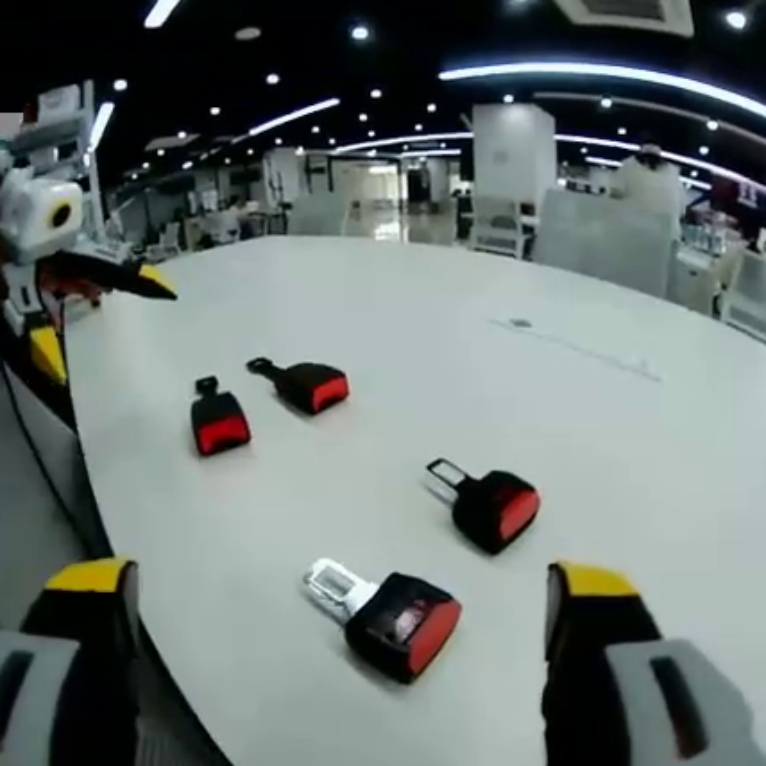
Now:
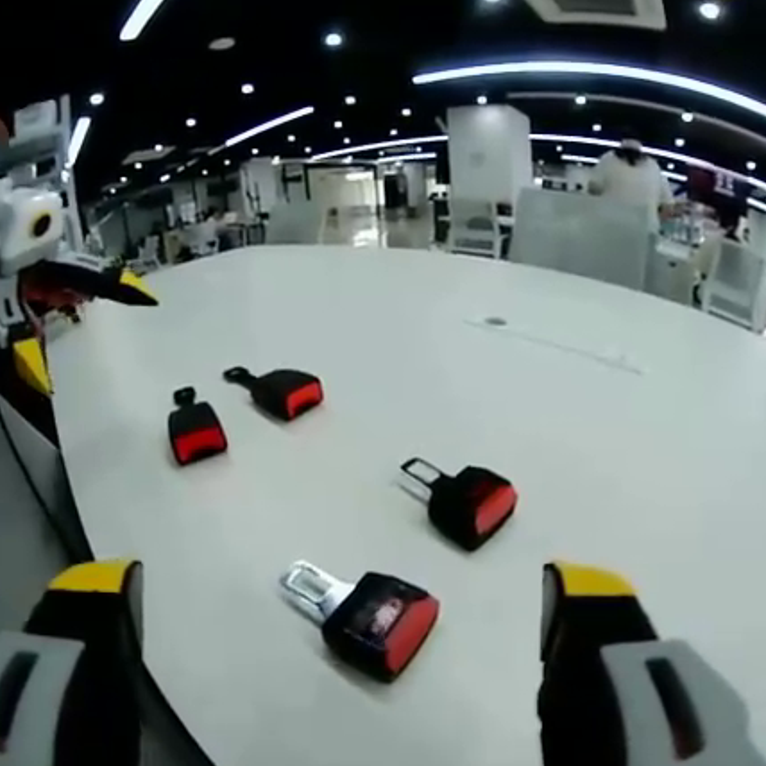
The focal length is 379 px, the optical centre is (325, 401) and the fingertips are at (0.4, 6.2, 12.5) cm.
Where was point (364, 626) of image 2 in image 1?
[387, 627]
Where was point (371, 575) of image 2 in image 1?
[396, 576]
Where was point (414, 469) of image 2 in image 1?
[439, 470]
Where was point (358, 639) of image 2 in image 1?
[381, 640]
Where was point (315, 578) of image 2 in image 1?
[339, 577]
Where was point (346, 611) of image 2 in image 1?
[369, 611]
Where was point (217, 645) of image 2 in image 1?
[235, 642]
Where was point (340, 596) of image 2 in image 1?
[364, 596]
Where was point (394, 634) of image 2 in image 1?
[417, 636]
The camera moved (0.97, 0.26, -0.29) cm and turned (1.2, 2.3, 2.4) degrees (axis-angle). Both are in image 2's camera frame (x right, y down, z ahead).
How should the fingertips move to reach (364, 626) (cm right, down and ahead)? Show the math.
In image 1: (387, 627)
Lens distortion: too large to triangulate
Depth by eye ≈ 15.9 cm
Right of the camera ≈ 1.9 cm
Down from the camera ≈ 10.9 cm
Offset = (right, down, depth) - fingertips = (1.9, 10.9, 15.9) - (0.4, 6.2, 12.5) = (1.5, 4.7, 3.4) cm
If I closed now, would that point be between the fingertips? no
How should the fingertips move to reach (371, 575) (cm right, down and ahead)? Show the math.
In image 1: (396, 576)
Lens distortion: too large to triangulate
Depth by eye ≈ 18.5 cm
Right of the camera ≈ 2.5 cm
Down from the camera ≈ 9.2 cm
Offset = (right, down, depth) - fingertips = (2.5, 9.2, 18.5) - (0.4, 6.2, 12.5) = (2.1, 3.0, 6.0) cm
If I closed now, would that point be between the fingertips? no
